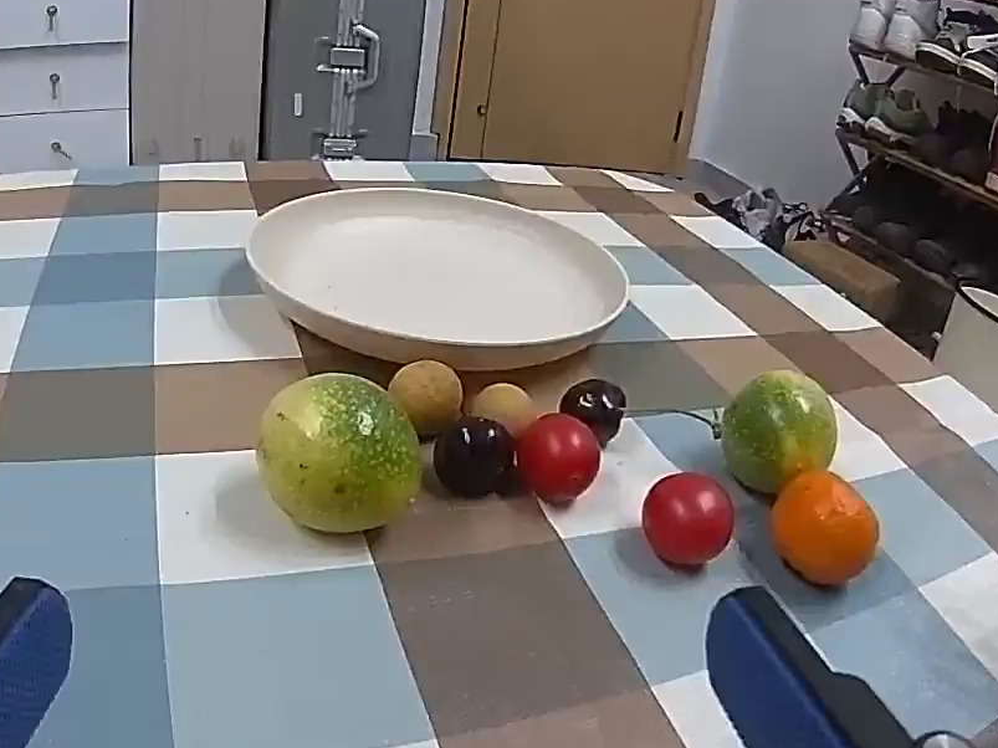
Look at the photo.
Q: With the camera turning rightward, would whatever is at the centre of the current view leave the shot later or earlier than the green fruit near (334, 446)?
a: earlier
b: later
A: b
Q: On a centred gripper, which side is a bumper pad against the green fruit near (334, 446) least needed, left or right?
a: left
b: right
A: b
